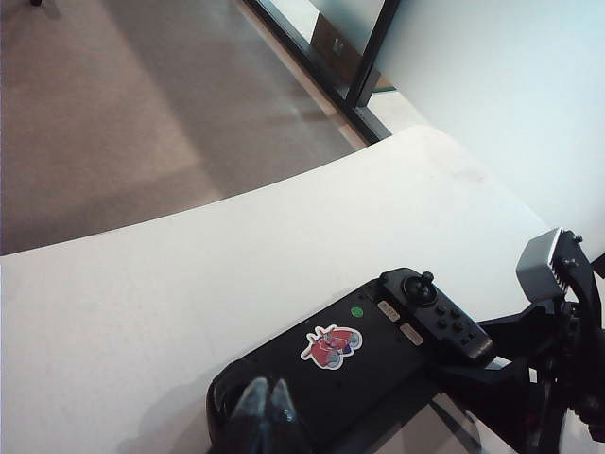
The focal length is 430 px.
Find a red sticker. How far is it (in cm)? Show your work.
Position in the image: (333, 344)
Opposite edges: (307, 339), (353, 353)
Apparent size = sqrt((353 - 307)^2 + (353 - 339)^2) = 48 px
True size: about 3.6 cm
Depth = focal length * true size / apparent size = 430 * 3.6 / 48 = 32.2 cm
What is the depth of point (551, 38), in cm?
97.6
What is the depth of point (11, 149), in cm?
117.4
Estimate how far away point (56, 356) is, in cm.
28.4
